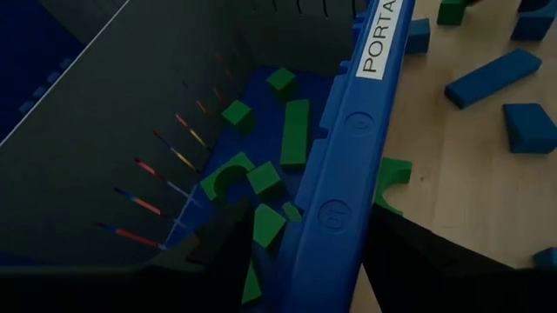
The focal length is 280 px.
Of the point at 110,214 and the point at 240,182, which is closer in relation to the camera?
the point at 110,214

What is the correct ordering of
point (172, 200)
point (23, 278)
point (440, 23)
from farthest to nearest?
1. point (440, 23)
2. point (172, 200)
3. point (23, 278)

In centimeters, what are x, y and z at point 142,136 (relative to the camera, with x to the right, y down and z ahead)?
(-12.3, -2.1, 25.0)

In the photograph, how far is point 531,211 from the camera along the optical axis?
249 millimetres

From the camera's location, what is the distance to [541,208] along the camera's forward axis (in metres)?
0.247

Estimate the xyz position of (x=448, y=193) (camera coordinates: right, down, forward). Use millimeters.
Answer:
(166, 34, 277)

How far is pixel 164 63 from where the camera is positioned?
0.848 ft

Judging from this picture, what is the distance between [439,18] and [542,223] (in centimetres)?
28.6

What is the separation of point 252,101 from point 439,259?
0.340m

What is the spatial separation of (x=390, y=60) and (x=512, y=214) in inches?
9.58

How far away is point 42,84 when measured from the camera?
452 mm

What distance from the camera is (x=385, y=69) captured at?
9.8 centimetres

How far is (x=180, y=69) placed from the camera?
0.915 feet

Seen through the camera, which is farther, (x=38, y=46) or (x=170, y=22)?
(x=38, y=46)

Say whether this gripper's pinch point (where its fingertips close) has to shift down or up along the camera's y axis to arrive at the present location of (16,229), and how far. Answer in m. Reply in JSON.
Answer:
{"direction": "down", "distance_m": 0.025}

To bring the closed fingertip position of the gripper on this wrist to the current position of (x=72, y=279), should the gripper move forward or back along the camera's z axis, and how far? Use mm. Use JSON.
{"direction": "back", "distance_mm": 75}

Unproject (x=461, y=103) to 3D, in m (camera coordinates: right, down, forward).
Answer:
(0.202, -0.062, 0.311)

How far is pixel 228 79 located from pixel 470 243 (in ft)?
1.028

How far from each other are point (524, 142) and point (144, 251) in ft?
1.240

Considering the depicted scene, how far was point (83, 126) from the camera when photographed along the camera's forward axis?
201mm

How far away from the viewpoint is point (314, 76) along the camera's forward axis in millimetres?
359

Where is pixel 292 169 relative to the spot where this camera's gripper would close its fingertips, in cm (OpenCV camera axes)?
(0.3, -0.7, 19.3)

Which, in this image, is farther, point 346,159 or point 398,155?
point 398,155

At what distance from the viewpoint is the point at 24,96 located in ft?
1.424

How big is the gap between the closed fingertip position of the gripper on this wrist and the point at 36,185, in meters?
0.183

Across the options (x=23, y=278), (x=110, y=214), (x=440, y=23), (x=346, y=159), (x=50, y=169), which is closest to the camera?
(x=23, y=278)

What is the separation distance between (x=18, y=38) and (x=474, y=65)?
63.2 centimetres
